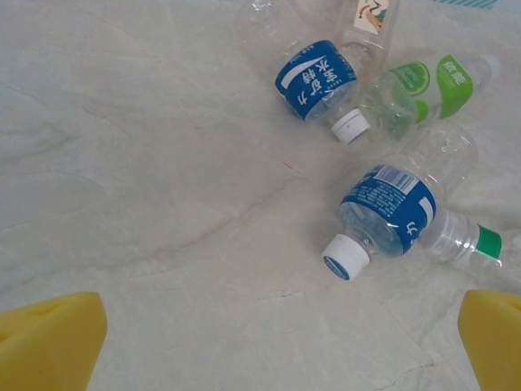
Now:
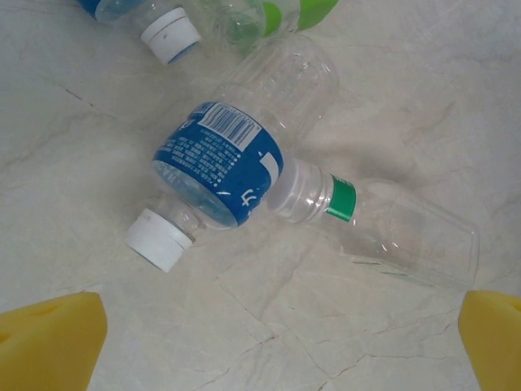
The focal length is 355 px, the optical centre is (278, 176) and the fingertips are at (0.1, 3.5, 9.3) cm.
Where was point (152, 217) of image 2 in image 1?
[343, 238]
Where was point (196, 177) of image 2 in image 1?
[375, 209]
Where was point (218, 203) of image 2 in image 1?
[390, 230]
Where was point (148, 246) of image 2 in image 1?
[341, 255]
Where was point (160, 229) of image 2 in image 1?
[350, 245]
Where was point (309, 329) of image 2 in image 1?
[466, 365]
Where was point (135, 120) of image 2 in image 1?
[324, 182]
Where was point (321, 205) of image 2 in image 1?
[468, 247]
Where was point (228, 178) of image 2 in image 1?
[397, 212]
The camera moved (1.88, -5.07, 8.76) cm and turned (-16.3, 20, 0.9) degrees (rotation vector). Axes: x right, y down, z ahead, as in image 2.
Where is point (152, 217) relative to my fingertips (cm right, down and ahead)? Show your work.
Match in image 1: (343, 238)
Lens distortion: small
With the camera's turn undone = (343, 238) rotated by (16.3, -20, -0.9) degrees = (217, 135)
Parallax in y = 135 - 217 = -82 px
Pixels from centre = 135 - 176 = -41 px
Depth = (focal length * move down - pixels from centre * move ahead) / parallax = (355 * (-5.07) - (-41) * 8.76) / (-82) = (-1799.85 - (-359.16)) / (-82) = -1440.69 / (-82) = 17.6 cm
Right of the camera = (x - centre x) * depth / focal length = (152 - 278) * 17.6 / 355 = -6.2 cm
Down from the camera = (y - centre y) * depth / focal length = (217 - 176) * 17.6 / 355 = 2.0 cm
From the fingertips = (right, down, depth) - fingertips = (-6.2, 2.0, 17.6) - (0.1, 3.5, 9.3) = (-6.3, -1.5, 8.3) cm
Between the fingers? no
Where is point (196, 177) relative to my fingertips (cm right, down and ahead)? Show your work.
Match in image 1: (375, 209)
Lens distortion: small
With the camera's turn undone = (375, 209) rotated by (16.3, -20, -0.9) degrees = (248, 106)
Parallax in y = 106 - 177 = -71 px
Pixels from centre = 106 - 176 = -70 px
Depth = (focal length * move down - pixels from centre * move ahead) / parallax = (355 * (-5.07) - (-70) * 8.76) / (-71) = (-1799.85 - (-613.2)) / (-71) = -1186.65 / (-71) = 16.7 cm
Right of the camera = (x - centre x) * depth / focal length = (196 - 278) * 16.7 / 355 = -3.9 cm
Down from the camera = (y - centre y) * depth / focal length = (177 - 176) * 16.7 / 355 = 0.0 cm
From the fingertips = (right, down, depth) - fingertips = (-3.9, 0.0, 16.7) - (0.1, 3.5, 9.3) = (-4.0, -3.5, 7.4) cm
Between the fingers? no
